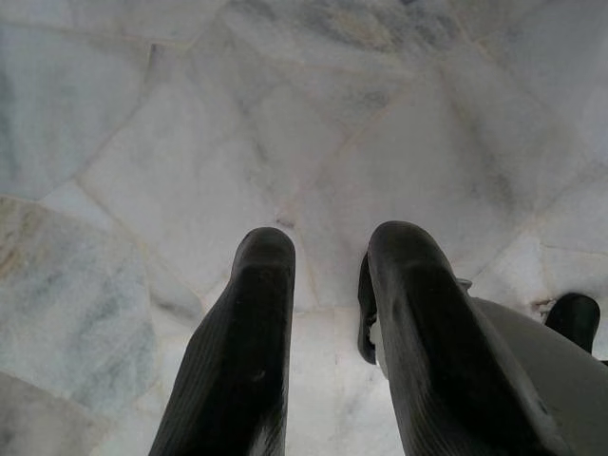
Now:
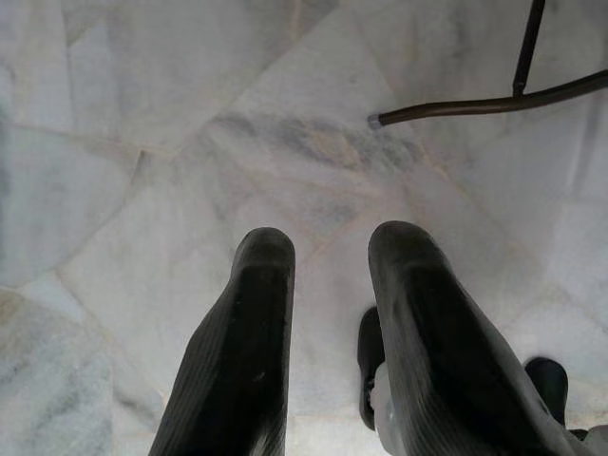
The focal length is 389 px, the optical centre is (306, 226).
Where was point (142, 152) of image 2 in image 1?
[154, 46]
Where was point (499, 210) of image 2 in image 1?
[542, 87]
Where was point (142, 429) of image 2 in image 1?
[182, 329]
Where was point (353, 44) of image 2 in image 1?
out of view
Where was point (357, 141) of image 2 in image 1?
[388, 18]
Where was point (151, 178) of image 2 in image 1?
[166, 74]
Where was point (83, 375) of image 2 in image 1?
[117, 281]
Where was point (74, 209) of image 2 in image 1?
[86, 113]
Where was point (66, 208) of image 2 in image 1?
[78, 113]
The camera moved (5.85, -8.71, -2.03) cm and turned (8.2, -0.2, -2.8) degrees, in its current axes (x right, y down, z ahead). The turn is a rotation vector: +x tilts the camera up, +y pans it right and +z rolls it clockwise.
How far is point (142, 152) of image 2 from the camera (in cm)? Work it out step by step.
In image 1: (154, 46)
Lens distortion: small
Without the rotation = (154, 46) rotated by (-8.2, 0.2, 2.8) degrees = (171, 103)
Disparity in y = 103 - 152 = -49 px
Pixels from centre = 103 - 226 = -123 px
Depth = (focal length * move down - pixels from centre * move ahead) / disparity = (389 * (-8.71) - (-123) * (-2.03)) / (-49) = (-3388.19 - 249.69) / (-49) = -3637.88 / (-49) = 74.2 cm
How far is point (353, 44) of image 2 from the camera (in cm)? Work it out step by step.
In image 1: out of view, so can't triangulate
Depth by eye ~ 71.4 cm
